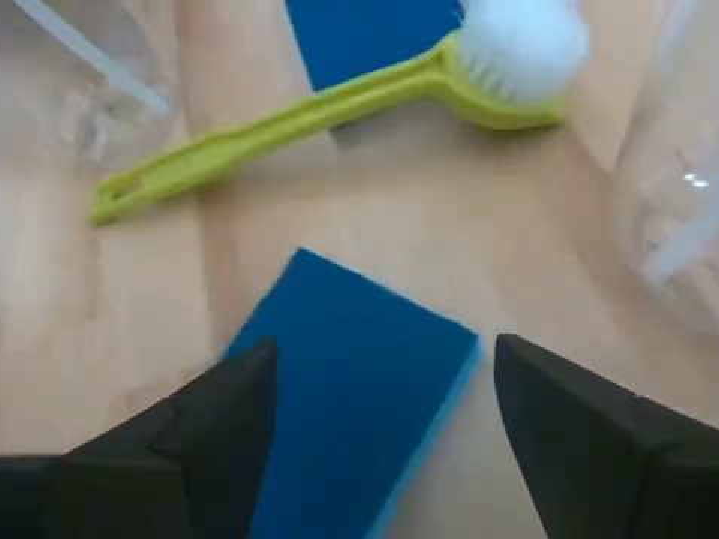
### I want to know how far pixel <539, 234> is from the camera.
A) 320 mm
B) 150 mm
B

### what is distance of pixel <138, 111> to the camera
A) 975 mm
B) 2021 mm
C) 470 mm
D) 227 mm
D

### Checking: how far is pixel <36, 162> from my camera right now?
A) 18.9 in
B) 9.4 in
B

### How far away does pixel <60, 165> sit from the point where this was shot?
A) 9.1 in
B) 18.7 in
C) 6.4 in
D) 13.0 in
A

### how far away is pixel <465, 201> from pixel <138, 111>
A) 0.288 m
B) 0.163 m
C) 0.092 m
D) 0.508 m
B

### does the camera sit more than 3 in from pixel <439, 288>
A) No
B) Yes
B

